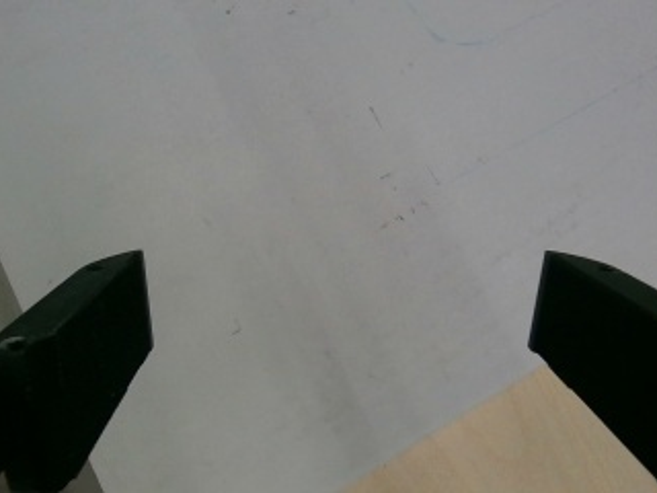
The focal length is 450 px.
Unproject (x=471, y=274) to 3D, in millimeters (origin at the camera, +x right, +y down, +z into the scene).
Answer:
(86, 17, 277)

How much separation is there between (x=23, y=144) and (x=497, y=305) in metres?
0.300

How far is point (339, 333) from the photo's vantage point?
259 millimetres

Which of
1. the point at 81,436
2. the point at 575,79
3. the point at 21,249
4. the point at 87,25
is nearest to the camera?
the point at 81,436

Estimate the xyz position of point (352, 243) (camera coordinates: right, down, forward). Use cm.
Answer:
(1.4, -0.2, 27.0)

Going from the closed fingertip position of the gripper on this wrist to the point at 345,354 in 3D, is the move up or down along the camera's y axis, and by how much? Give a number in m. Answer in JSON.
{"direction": "down", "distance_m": 0.055}

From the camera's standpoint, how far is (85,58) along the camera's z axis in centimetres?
26.7

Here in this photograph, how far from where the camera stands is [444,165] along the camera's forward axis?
28.8 centimetres

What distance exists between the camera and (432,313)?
0.884 ft

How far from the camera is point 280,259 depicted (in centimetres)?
26.2

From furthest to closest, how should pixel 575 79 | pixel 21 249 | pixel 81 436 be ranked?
pixel 575 79 → pixel 21 249 → pixel 81 436

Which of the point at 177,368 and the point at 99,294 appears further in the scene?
the point at 177,368

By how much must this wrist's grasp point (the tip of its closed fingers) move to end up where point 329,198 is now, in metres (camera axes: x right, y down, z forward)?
(-0.001, -0.036, 0.161)

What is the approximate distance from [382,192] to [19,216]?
21.5cm

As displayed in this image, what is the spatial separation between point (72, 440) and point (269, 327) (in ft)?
0.614

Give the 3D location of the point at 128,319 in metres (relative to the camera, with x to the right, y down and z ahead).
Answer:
(-0.039, 0.014, 0.085)

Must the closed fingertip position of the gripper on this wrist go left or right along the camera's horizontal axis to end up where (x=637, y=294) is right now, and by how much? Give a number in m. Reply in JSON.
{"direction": "right", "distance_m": 0.051}

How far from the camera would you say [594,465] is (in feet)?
0.884

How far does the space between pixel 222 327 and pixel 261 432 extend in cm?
6.1

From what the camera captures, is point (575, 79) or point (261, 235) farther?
point (575, 79)

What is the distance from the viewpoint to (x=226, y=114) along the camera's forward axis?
27.4cm

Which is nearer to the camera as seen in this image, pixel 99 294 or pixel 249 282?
pixel 99 294

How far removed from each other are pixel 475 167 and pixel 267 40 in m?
0.157

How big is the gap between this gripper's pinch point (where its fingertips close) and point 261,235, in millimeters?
156

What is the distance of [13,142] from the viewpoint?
0.252 m

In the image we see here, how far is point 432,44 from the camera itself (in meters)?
0.303

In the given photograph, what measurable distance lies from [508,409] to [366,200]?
0.148 meters
